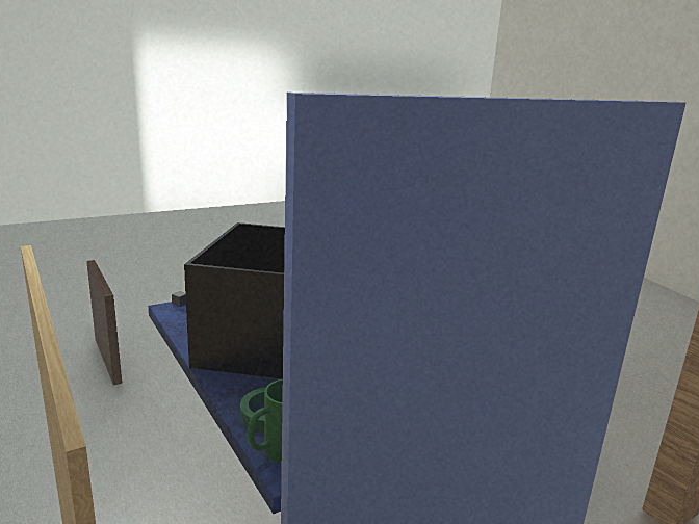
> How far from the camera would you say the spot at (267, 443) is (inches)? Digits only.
34.6
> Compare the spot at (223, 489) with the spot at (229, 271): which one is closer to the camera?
spot at (229, 271)
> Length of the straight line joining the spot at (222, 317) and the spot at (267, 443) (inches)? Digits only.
11.6
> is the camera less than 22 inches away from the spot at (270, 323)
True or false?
False.
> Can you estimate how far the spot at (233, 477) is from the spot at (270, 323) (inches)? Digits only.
51.4
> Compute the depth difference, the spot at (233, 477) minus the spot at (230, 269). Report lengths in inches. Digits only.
42.9
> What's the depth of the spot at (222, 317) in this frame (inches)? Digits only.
42.7
